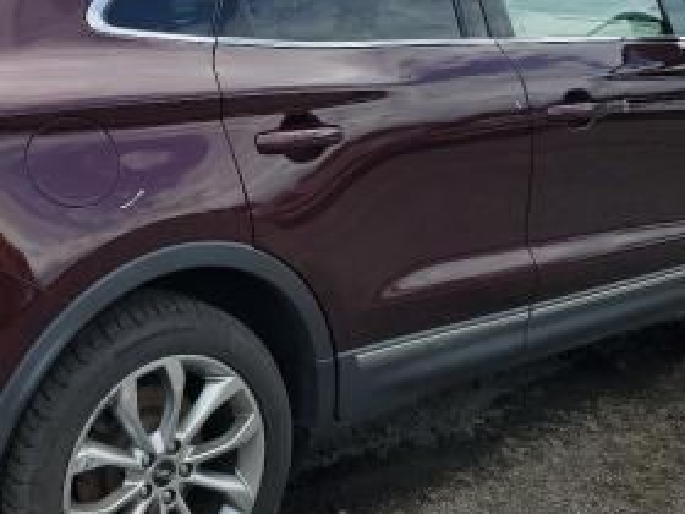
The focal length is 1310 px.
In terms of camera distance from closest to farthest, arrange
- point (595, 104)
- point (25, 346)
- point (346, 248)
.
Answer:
1. point (25, 346)
2. point (346, 248)
3. point (595, 104)

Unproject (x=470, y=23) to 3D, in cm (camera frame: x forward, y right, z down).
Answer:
(372, 36, -66)

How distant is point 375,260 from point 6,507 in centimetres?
113

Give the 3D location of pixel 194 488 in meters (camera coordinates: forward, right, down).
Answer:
(3.19, -0.36, 0.56)

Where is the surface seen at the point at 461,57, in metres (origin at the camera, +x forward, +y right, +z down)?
(3.63, 0.32, -0.55)

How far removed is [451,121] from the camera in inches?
139

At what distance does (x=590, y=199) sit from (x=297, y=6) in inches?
48.1

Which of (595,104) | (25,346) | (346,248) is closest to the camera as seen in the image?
(25,346)

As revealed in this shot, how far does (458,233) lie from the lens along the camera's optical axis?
3620mm

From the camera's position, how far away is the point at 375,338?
346 cm

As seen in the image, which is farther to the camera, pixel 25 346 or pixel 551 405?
pixel 551 405

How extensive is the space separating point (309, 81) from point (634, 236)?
148cm

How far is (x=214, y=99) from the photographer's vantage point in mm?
3006

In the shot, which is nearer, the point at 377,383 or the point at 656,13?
the point at 377,383

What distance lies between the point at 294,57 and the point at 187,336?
0.75 metres

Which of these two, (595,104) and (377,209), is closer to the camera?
(377,209)

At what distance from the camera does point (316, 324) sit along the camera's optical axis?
3.29 metres

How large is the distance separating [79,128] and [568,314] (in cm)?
184

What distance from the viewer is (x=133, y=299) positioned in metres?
2.94

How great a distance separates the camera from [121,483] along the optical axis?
9.84 feet

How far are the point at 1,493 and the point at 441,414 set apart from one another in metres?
2.05

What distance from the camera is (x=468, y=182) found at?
3.62 metres

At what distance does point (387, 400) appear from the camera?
11.7 ft
